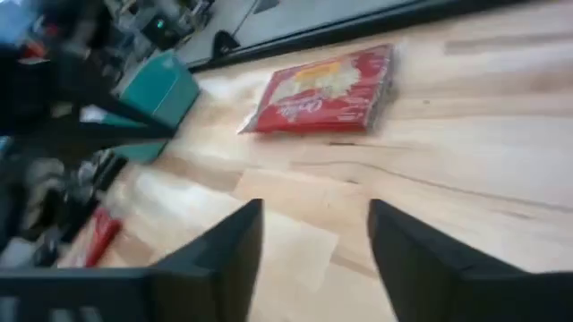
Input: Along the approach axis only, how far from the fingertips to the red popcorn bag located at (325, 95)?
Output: 20.5 cm
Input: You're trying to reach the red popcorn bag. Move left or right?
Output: Right
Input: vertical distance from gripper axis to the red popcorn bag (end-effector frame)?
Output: Up: 1.6 cm
